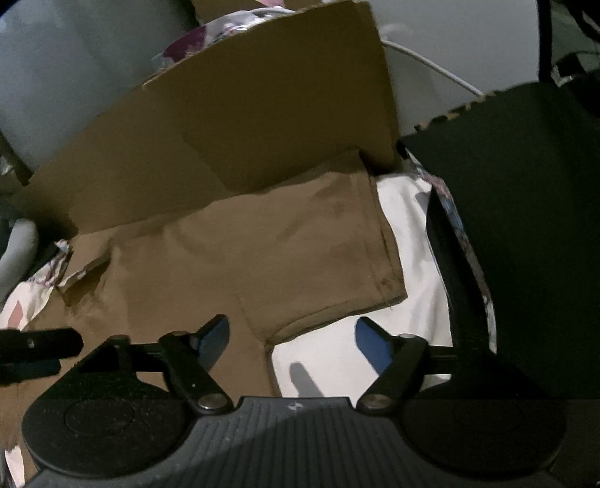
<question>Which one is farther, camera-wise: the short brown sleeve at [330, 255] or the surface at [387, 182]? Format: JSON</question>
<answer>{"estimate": "surface at [387, 182]"}</answer>
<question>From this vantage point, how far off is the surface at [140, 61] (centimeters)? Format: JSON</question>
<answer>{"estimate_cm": 31.9}</answer>
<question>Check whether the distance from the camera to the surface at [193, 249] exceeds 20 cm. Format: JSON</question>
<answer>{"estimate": true}</answer>
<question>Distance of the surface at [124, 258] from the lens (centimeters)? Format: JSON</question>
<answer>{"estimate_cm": 36.0}</answer>
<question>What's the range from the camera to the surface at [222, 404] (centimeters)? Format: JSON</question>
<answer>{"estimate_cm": 5.7}</answer>
